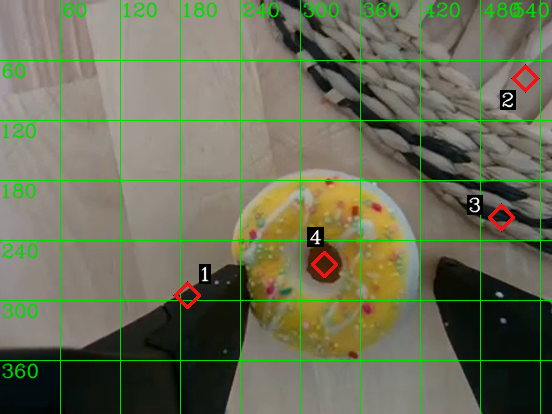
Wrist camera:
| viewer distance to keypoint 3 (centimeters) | 9.5 |
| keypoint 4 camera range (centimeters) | 9.6 |
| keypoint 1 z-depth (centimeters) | 8.1 |
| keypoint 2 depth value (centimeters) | 9.1 |
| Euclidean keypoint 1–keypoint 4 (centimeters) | 3.5 |
